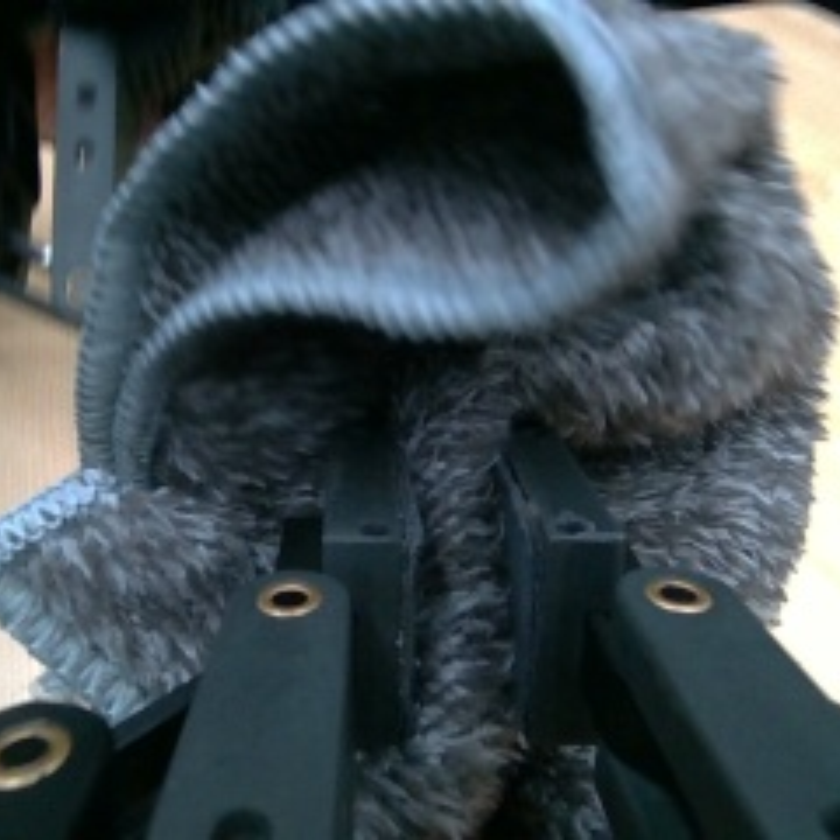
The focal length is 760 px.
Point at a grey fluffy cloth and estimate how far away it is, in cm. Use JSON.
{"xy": [453, 232], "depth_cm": 7.8}
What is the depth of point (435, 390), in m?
0.09
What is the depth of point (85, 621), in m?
0.09
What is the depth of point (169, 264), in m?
0.09
